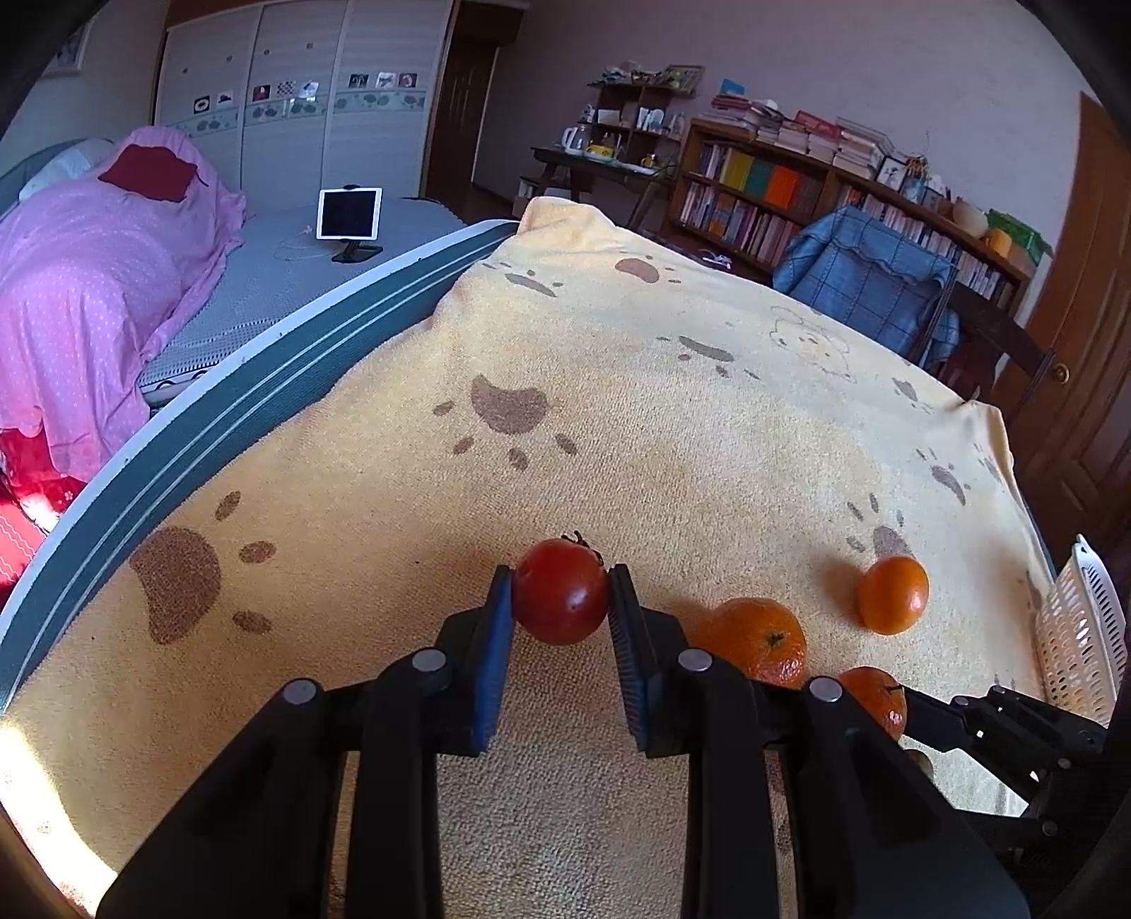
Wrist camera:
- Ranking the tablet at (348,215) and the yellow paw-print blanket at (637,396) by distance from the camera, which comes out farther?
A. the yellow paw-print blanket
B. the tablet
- B. the tablet
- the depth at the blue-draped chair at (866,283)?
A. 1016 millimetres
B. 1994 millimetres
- A. 1016 millimetres
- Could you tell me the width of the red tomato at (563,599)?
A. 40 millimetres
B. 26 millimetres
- B. 26 millimetres
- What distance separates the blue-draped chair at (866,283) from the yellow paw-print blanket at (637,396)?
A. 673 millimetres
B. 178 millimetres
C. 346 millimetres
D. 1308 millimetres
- D. 1308 millimetres
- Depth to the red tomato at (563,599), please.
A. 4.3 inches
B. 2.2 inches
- A. 4.3 inches
